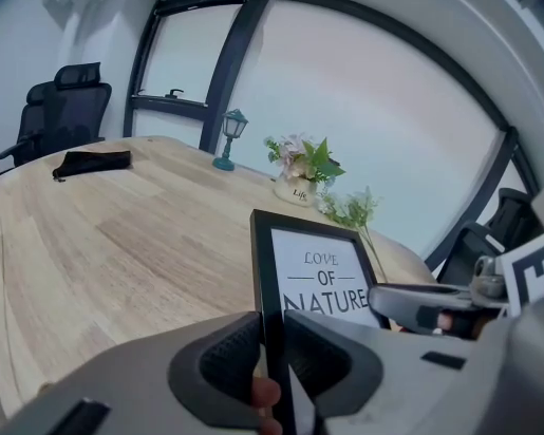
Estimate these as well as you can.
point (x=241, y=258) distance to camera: 21.5 cm
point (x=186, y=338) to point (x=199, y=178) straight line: 38.5 cm
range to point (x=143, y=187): 26.6 cm
